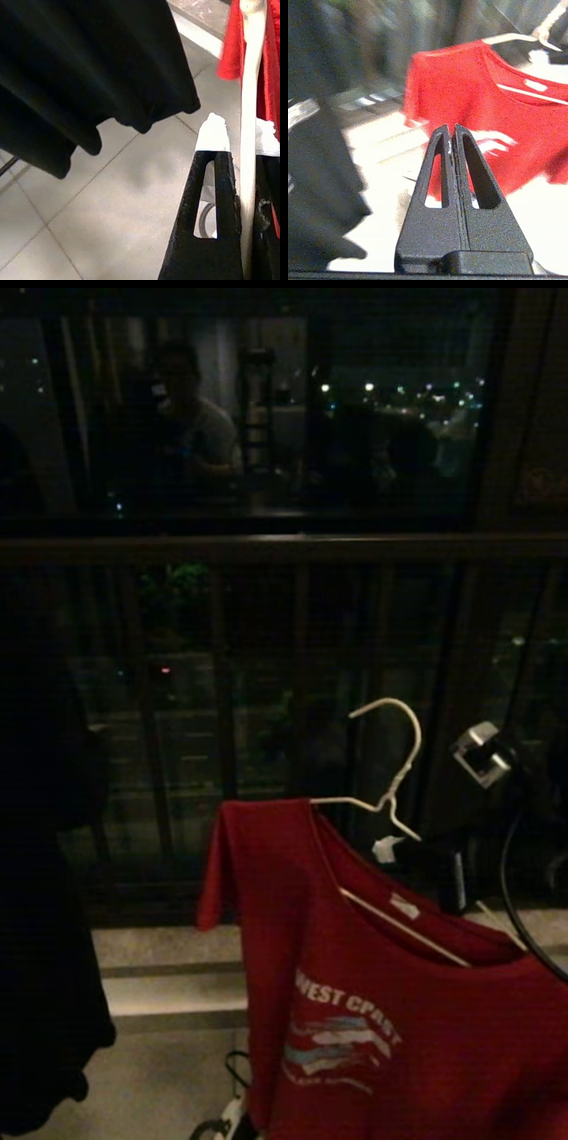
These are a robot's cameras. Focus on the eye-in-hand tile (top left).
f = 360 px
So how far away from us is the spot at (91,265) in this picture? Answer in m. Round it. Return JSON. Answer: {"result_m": 1.2}
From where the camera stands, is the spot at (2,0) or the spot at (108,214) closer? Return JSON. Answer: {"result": "spot at (2,0)"}
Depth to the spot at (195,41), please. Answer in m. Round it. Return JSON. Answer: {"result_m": 1.4}
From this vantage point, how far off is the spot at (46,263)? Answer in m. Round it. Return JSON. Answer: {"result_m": 1.3}
